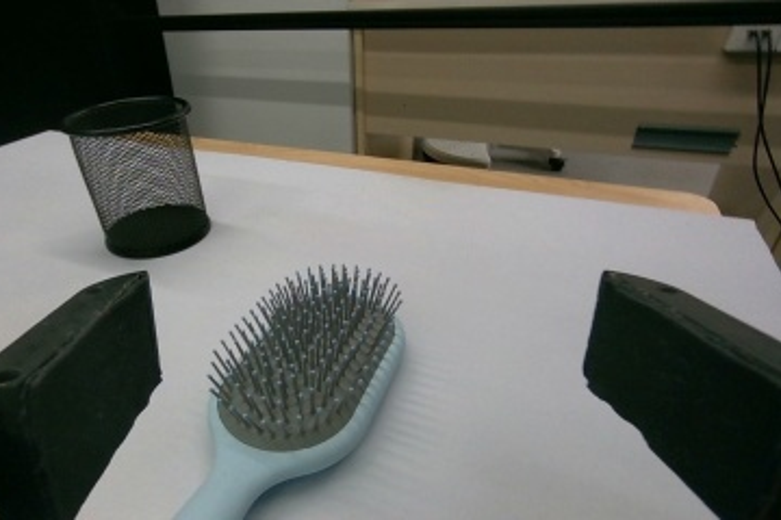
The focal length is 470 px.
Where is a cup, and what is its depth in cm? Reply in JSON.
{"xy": [126, 133], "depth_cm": 30.1}
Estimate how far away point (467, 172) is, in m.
0.502
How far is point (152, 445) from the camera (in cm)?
20.8
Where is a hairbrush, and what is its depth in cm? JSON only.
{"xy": [304, 365], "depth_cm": 21.3}
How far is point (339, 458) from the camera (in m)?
0.189
